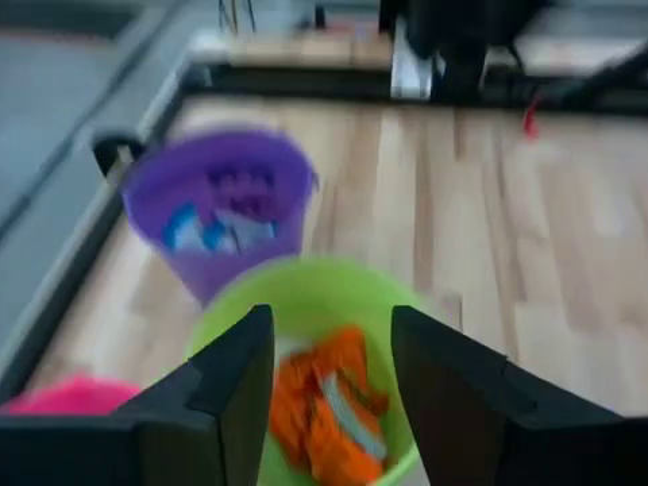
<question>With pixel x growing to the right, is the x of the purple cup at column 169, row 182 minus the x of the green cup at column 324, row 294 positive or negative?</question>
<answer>negative</answer>
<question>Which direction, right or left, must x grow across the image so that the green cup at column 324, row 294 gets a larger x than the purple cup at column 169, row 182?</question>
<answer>right</answer>
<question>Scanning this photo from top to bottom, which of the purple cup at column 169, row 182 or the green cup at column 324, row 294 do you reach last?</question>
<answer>the green cup</answer>
